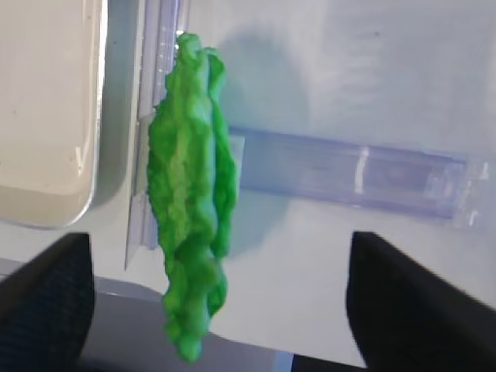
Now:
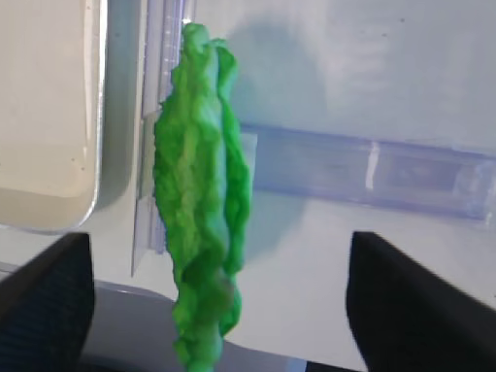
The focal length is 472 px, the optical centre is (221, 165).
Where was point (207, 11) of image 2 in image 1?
[199, 22]
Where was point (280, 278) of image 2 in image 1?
[265, 273]
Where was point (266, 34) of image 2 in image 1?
[254, 44]
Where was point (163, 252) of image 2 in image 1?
[155, 247]
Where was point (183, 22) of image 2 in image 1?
[177, 33]
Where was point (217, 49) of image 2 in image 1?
[209, 56]
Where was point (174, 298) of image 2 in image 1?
[164, 290]
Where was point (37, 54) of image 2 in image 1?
[39, 60]
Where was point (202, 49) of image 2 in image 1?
[195, 55]
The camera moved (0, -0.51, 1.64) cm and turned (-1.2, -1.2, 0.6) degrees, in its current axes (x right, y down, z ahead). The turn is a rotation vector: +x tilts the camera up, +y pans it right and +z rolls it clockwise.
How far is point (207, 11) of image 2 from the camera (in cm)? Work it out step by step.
Same point in image 1: (199, 22)
Lens distortion: small
Without the rotation = (199, 22) rotated by (1.2, 1.2, -0.6) degrees = (207, 11)
Shift in x = 207 - 207 = 0 px, too small to triangulate
Estimated depth ≈ 22.2 cm
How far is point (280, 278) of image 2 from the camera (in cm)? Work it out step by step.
Same point in image 1: (265, 273)
Lens distortion: small
Without the rotation = (265, 273) rotated by (1.2, 1.2, -0.6) degrees = (276, 262)
Shift in y = 262 - 278 = -16 px
Pixels from centre = 262 - 165 = 97 px
Depth = (focal length * move down - pixels from centre * move ahead) / shift = (472 * (-0.51) - 97 * 1.64) / (-16) = (-240.72 - 159.08) / (-16) = -399.8 / (-16) = 25.0 cm
